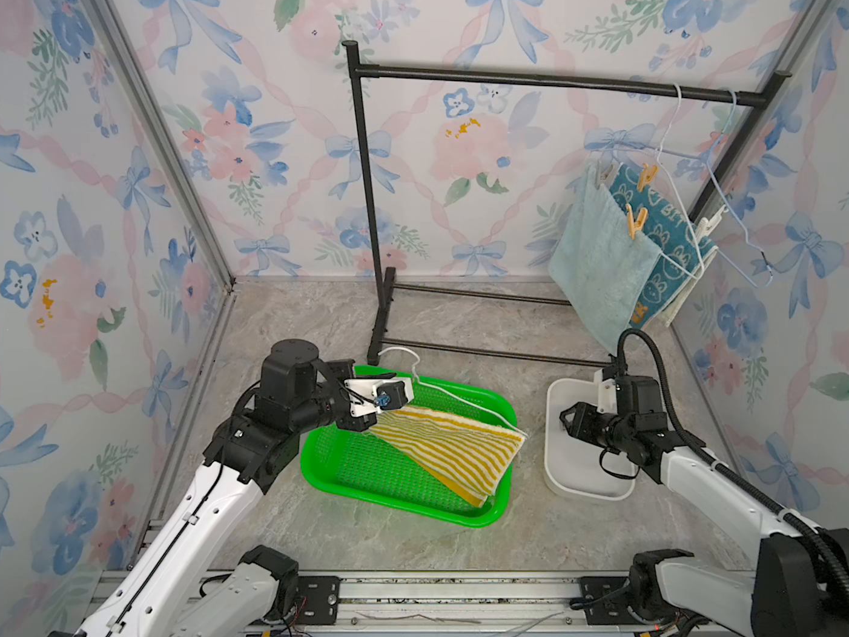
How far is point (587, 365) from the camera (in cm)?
106.4
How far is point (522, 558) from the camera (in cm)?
80.5
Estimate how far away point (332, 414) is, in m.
0.603
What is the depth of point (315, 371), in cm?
55.5
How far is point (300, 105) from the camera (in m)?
0.920
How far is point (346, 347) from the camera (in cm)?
109.7
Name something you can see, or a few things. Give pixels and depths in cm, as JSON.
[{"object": "white hanger", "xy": [682, 203], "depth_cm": 70.2}, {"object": "teal patterned towel", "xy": [648, 204], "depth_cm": 85.3}, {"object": "black clothes rack", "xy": [379, 293], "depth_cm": 110.4}, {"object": "white clothespin", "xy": [705, 225], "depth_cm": 75.0}]
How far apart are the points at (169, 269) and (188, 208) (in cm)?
15.4
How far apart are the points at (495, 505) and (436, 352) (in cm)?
39.0
